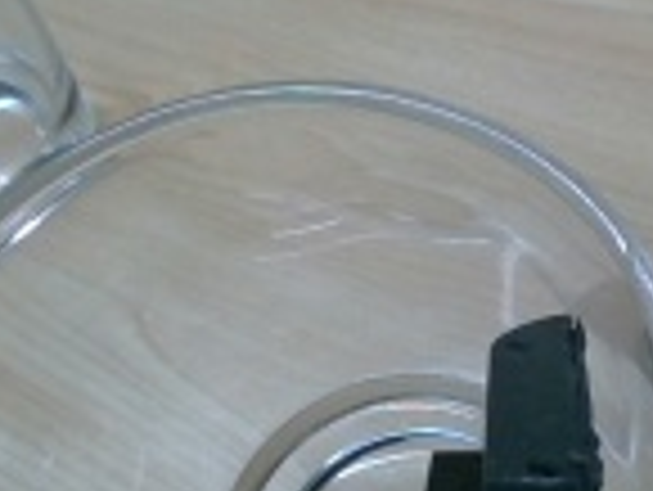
> Between the spot at pixel [515, 421] and the spot at pixel [479, 110], which is at greater depth?
spot at pixel [479, 110]
> How far off is the spot at pixel [114, 33] from whoever took this picture? Use cm. Leave out the unit.
28.7
> How far does the camera sit from the spot at pixel [2, 6]? Use cm. Leave out the unit.
23.2
> Estimate the camera's range to the spot at pixel [470, 6]. Use cm. Leave out the unit.
25.9
